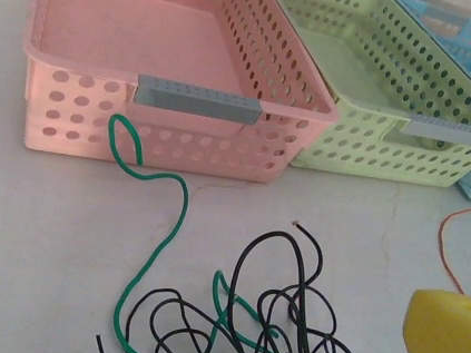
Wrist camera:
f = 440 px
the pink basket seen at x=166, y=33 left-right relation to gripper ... left
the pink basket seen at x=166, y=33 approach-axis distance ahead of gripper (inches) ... 15.5
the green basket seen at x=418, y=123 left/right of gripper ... right
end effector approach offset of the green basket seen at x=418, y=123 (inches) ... 9.4
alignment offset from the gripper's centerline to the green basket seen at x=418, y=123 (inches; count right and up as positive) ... [7.0, -2.0]
